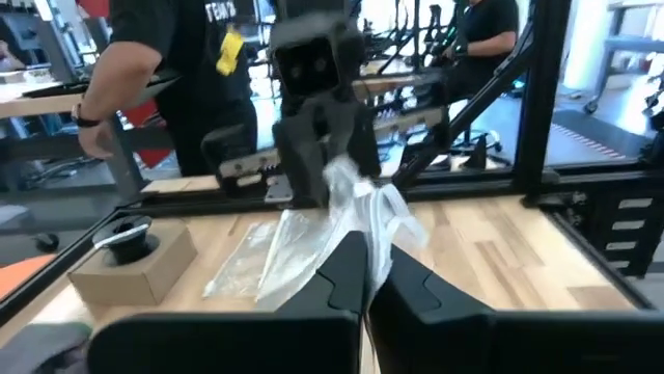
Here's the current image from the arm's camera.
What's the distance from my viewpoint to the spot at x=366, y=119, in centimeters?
23.1cm

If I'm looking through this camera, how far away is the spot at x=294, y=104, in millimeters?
254mm

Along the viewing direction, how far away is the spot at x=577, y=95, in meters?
3.607m

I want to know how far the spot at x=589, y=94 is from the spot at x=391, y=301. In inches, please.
174.0in

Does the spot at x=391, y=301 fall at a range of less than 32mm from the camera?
No

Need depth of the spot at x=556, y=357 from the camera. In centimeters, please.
3.5cm

